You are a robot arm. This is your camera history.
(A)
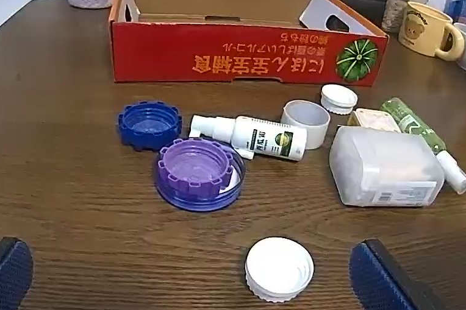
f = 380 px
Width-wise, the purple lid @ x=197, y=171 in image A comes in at 3 inches.
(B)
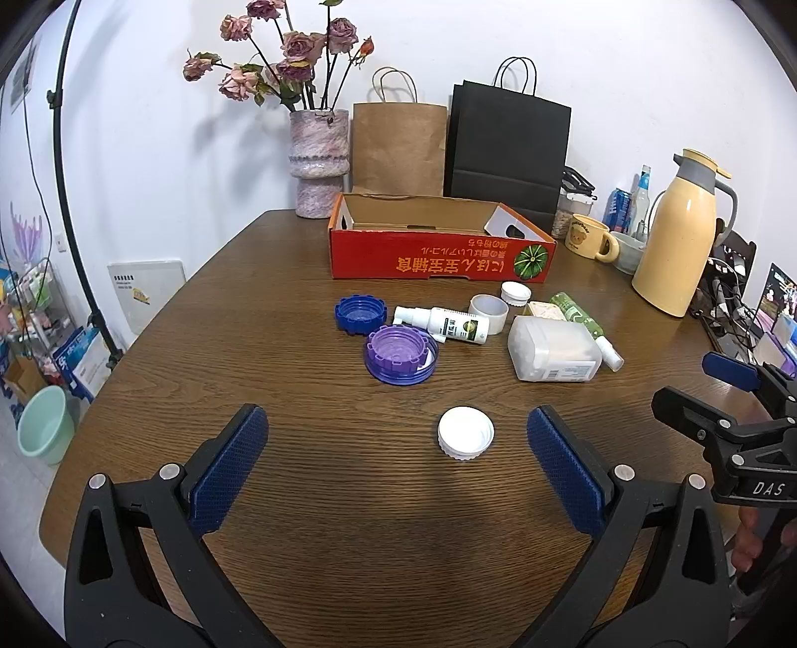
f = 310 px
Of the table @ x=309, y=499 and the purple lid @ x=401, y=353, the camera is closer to the table.
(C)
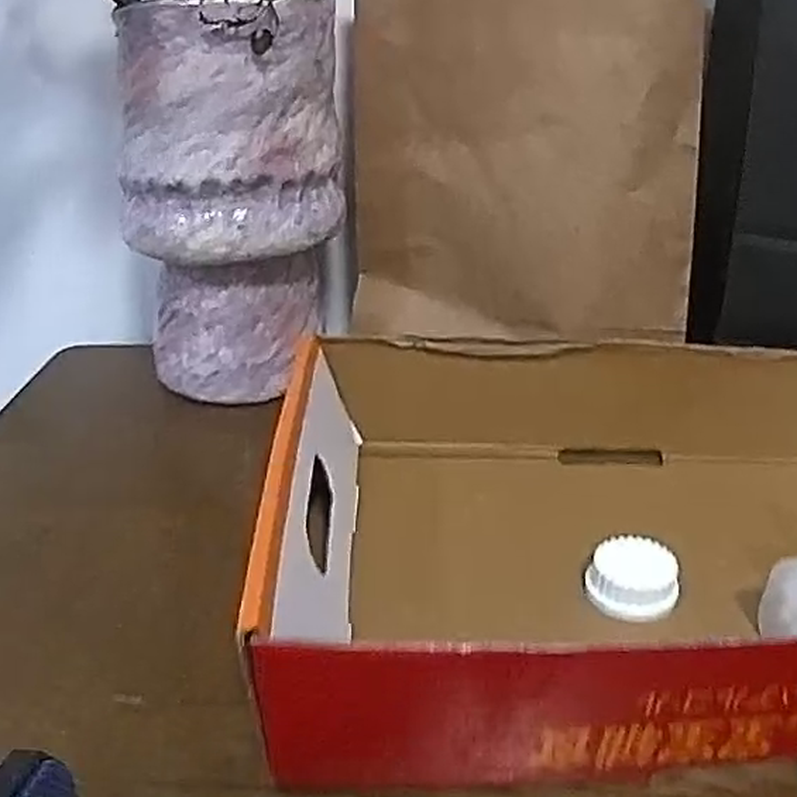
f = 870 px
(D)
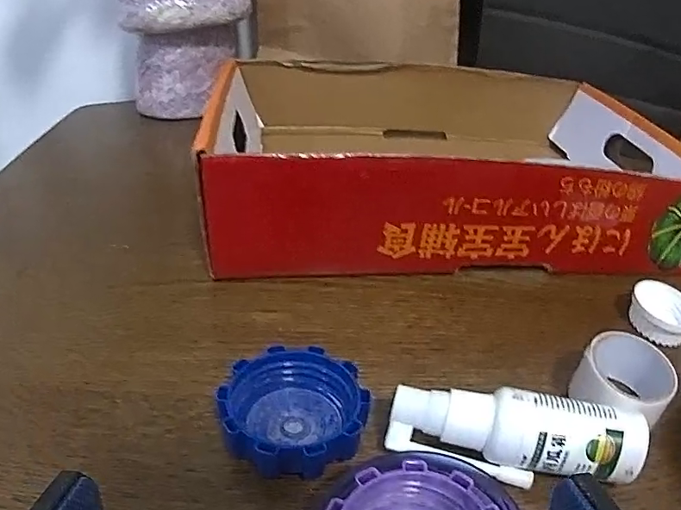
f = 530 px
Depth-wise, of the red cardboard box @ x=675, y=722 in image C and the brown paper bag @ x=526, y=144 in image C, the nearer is the red cardboard box.
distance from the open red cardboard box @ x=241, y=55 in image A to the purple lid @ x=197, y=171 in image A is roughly 7 inches
